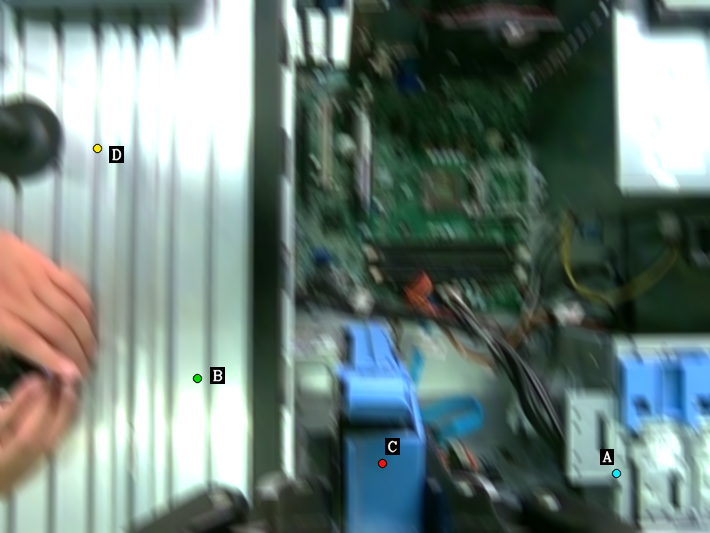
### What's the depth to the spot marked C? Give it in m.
0.130

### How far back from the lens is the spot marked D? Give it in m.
0.472

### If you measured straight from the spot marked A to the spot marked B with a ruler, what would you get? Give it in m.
0.371

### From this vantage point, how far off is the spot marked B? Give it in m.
0.470

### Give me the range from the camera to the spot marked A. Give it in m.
0.327

